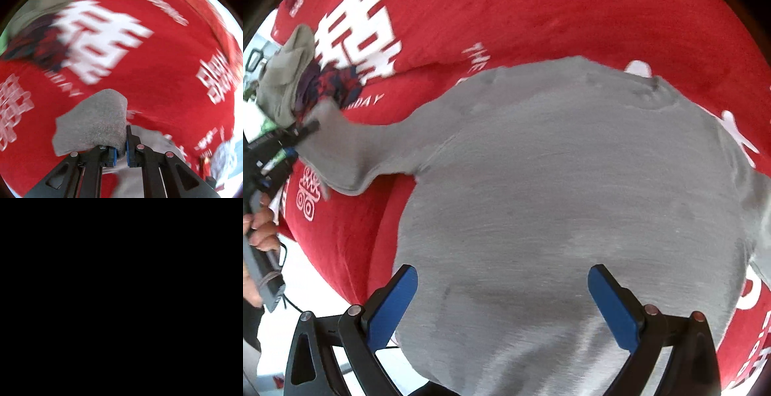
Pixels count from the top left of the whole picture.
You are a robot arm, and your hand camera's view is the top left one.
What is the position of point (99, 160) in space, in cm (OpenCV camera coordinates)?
(-1.8, 4.4, 6.2)

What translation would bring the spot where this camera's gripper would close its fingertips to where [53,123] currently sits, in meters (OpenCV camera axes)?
(-0.162, 0.011, 0.041)

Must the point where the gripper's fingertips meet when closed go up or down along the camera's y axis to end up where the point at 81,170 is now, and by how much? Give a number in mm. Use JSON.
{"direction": "down", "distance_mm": 22}

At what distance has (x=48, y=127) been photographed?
0.159 m

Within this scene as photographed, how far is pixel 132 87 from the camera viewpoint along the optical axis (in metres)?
0.272

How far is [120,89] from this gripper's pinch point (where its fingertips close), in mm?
168

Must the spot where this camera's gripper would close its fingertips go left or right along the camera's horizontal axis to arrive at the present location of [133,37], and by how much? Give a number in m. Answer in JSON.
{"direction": "right", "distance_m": 0.030}

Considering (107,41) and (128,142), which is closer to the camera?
(128,142)

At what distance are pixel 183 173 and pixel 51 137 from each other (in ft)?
0.767

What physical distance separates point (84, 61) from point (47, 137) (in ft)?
0.807

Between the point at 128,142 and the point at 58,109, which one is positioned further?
the point at 58,109

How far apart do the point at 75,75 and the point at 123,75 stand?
15.9 centimetres

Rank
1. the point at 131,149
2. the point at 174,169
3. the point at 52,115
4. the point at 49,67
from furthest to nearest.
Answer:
the point at 49,67 → the point at 52,115 → the point at 131,149 → the point at 174,169

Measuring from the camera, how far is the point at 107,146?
3.19 inches

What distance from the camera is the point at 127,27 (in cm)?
19.9

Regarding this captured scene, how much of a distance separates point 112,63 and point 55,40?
0.809ft

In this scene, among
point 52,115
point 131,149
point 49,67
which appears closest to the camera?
point 131,149

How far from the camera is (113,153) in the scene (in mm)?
74

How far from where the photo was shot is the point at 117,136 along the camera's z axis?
0.091 metres

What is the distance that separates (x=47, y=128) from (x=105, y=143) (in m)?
0.172

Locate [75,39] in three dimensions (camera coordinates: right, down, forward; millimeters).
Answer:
(-154, -211, 224)

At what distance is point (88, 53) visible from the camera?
0.827ft

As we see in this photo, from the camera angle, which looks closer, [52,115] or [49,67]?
[52,115]

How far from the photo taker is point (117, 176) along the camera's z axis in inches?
6.97

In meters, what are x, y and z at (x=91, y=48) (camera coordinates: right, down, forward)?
(-0.096, -0.173, 0.242)

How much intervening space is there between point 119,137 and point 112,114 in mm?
31

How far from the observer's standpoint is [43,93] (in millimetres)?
179
